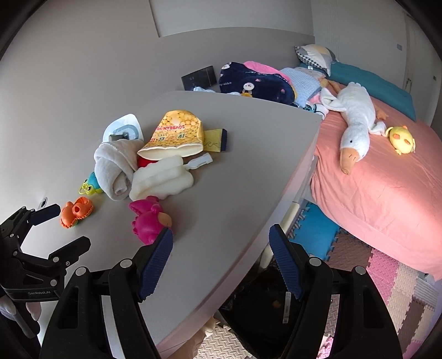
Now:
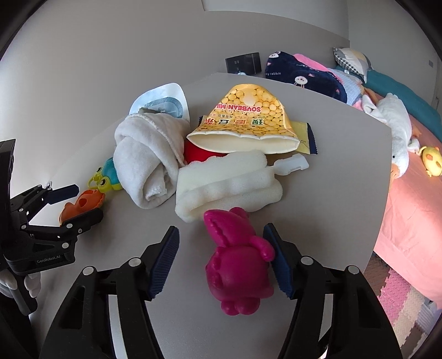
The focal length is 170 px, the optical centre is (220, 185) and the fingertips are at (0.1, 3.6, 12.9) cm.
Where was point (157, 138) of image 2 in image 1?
[118, 156]
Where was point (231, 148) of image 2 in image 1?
[161, 156]
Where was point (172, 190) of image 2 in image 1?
[130, 186]
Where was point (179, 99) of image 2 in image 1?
[135, 125]
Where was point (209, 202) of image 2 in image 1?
[146, 189]
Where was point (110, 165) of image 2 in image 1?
[93, 176]
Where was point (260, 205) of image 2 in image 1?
[178, 189]
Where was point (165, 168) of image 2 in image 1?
[125, 174]
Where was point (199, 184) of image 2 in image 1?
[141, 180]
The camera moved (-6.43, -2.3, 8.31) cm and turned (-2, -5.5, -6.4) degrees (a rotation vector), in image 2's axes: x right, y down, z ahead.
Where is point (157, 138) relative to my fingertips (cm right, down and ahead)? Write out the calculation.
Match in image 1: (118, 156)
Lens distortion: too large to triangulate
Depth by eye ≈ 12.7 cm
Right of the camera ≈ -5.1 cm
Down from the camera ≈ -3.8 cm
From the fingertips = (right, down, depth) - fingertips = (-5.1, -3.8, 12.7) - (0.1, 3.6, 12.9) = (-5.2, -7.4, -0.2) cm
Between the fingers? no
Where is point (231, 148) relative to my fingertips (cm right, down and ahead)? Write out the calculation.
Match in image 1: (161, 156)
Lens distortion: too large to triangulate
Depth by eye ≈ 15.0 cm
Right of the camera = (x - centre x) × depth / focal length = (231 - 220) × 15.0 / 170 = 1.0 cm
Down from the camera = (y - centre y) × depth / focal length = (148 - 185) × 15.0 / 170 = -3.3 cm
From the fingertips = (right, down, depth) - fingertips = (1.0, -3.3, 15.0) - (0.1, 3.6, 12.9) = (0.9, -6.9, 2.1) cm
Between the fingers? no
